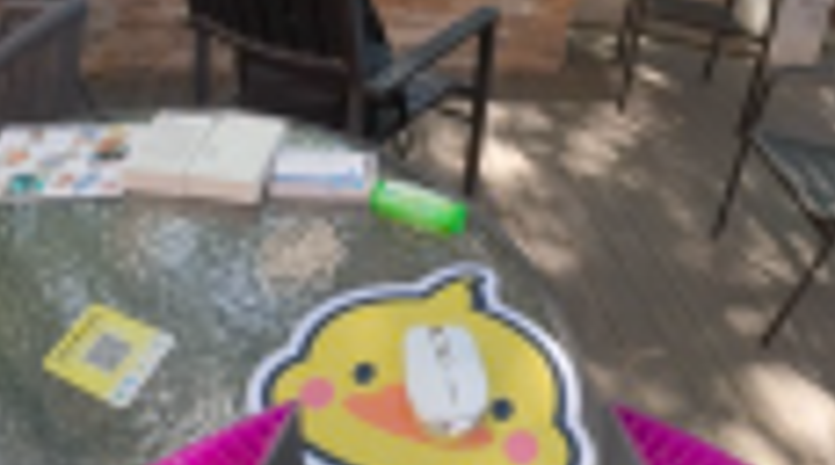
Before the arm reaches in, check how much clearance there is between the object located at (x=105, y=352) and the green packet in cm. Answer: Around 23.5 centimeters
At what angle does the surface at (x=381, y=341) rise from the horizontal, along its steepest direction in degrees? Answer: Around 3°
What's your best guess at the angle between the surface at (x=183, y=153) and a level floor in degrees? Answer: Around 2°
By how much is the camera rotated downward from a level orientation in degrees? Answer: Around 39°
